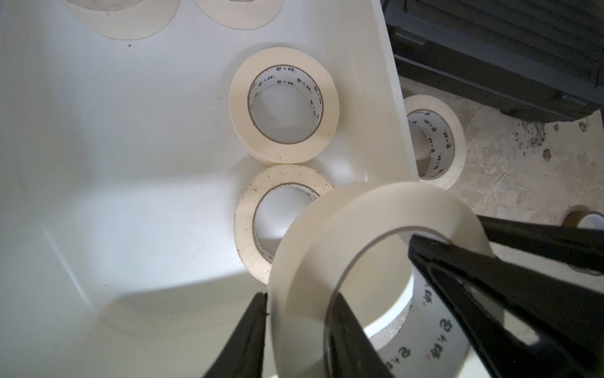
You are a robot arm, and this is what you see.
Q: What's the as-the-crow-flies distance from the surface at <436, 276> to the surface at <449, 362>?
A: 1.5 inches.
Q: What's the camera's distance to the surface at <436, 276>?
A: 4.2 inches.
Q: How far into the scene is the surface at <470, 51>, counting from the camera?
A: 9.1 inches.
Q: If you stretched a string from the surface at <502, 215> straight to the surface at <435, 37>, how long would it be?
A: 10.1 inches.
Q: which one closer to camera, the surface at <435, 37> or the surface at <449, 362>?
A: The surface at <449, 362>.
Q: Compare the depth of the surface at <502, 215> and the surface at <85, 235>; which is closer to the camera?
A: The surface at <85, 235>.
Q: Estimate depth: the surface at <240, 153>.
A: 9.6 inches.
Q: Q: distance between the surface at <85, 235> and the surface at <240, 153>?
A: 6.5 inches.
